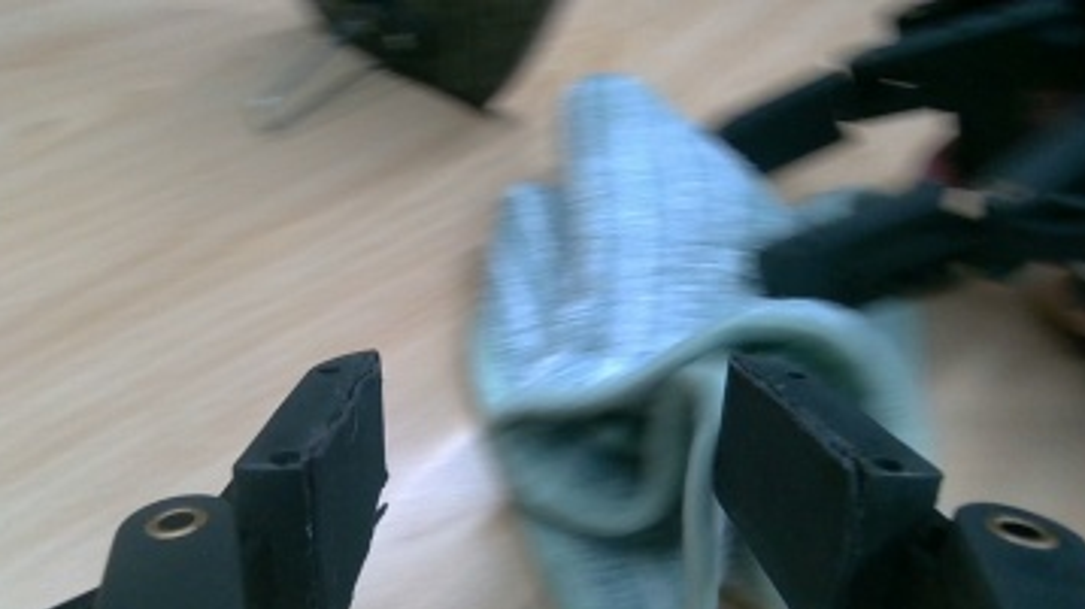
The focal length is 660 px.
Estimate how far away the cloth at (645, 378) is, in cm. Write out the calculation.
True size: about 8.3 cm
Endpoints: (490, 444), (826, 303)
Size in the image = sqrt((826 - 490)^2 + (444 - 303)^2) = 364 px
Depth = focal length * true size / size in the image = 660 * 8.3 / 364 = 15.0 cm
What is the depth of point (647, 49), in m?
0.328
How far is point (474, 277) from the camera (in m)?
0.209
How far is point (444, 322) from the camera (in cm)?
19.5
